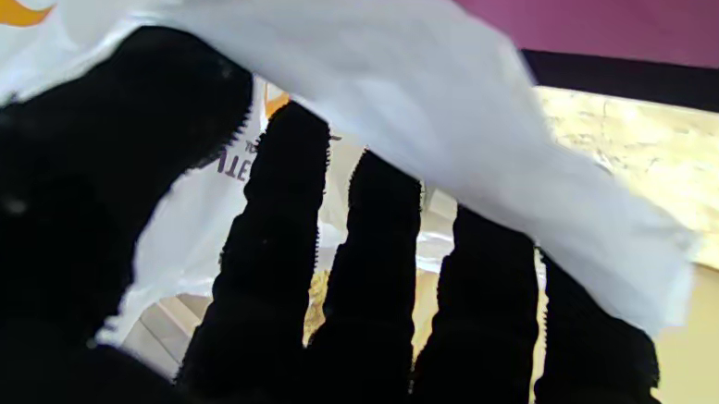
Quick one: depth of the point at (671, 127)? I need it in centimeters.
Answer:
26.5 centimeters
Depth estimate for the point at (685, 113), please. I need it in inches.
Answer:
9.9 inches
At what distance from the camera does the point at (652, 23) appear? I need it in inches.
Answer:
6.4 inches
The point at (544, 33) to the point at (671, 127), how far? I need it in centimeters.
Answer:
12.6 centimeters
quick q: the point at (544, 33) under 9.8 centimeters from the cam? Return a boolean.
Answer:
False
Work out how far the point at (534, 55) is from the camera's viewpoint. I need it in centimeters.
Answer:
17.9 centimeters
